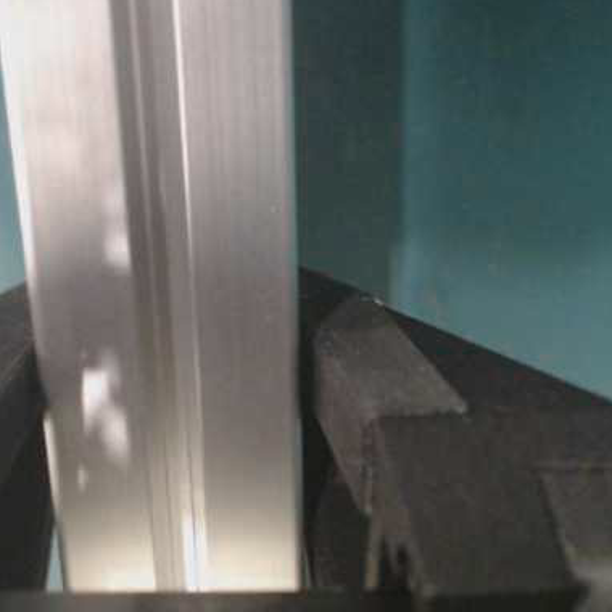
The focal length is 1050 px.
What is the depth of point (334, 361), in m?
0.11
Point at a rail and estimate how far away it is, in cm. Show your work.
Pixel: (147, 163)
Edges: (20, 219), (294, 210)
Span in the image = sqrt((294 - 20)^2 + (219 - 210)^2) = 274 px
Physical span ≈ 2.9 cm
Distance from the camera = focal length * physical span / span in the image = 1050 * 2.9 / 274 = 11.1 cm
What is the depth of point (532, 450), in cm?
8.3
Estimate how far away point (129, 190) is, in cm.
11.0
